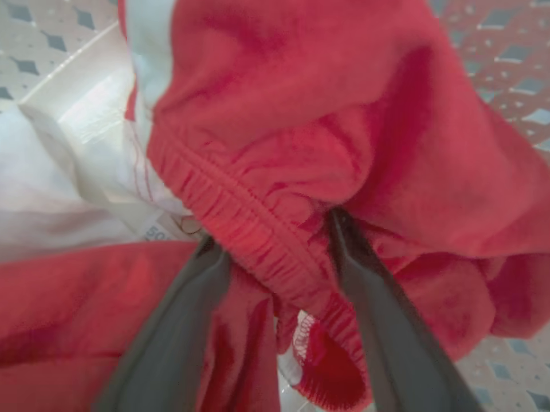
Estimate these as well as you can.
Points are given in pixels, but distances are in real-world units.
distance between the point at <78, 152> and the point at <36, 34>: 2.0 in.
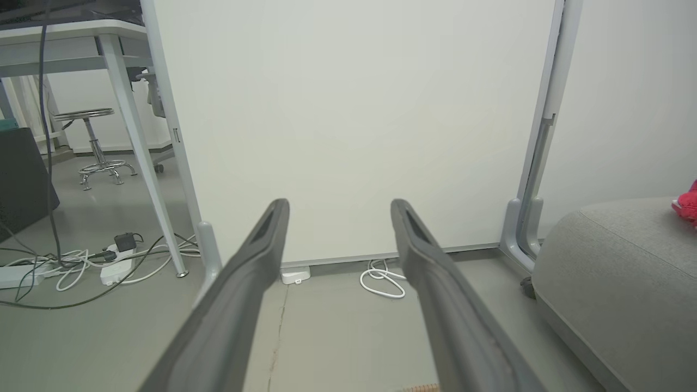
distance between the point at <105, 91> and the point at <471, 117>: 141.7 in.
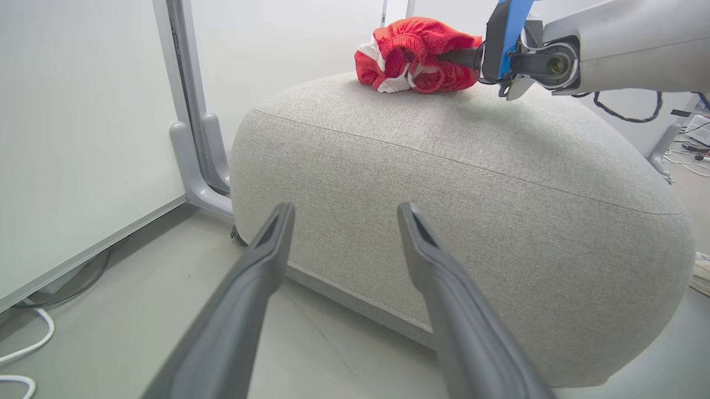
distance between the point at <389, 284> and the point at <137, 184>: 20.3 in.
